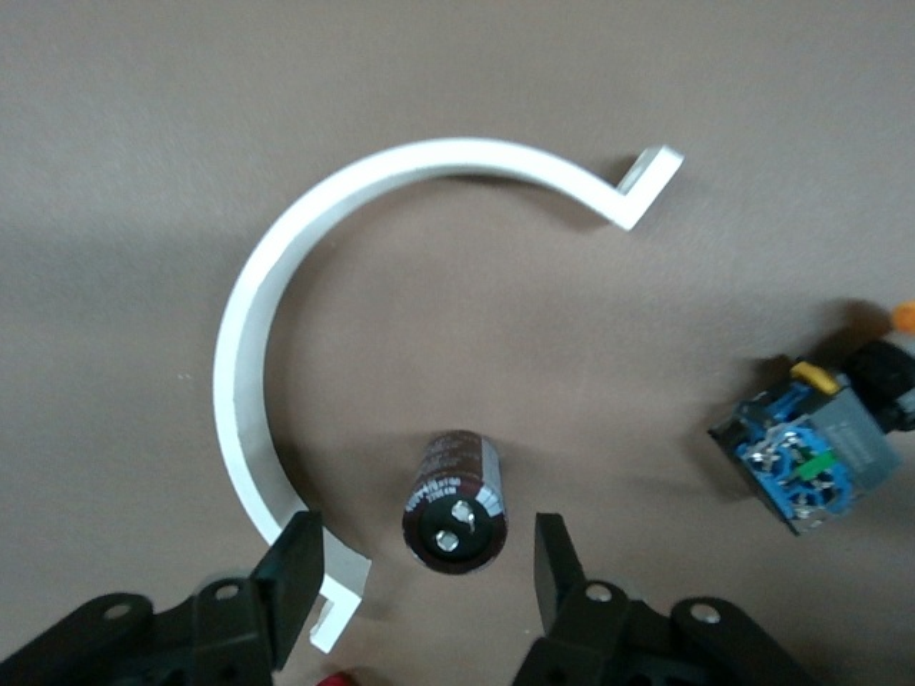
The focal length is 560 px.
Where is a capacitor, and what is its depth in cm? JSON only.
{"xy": [455, 528], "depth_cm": 15.8}
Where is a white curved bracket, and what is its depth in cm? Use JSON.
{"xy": [268, 496], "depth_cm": 18.3}
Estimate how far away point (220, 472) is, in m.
0.20
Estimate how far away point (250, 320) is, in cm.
17.5
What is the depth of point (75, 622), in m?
0.10
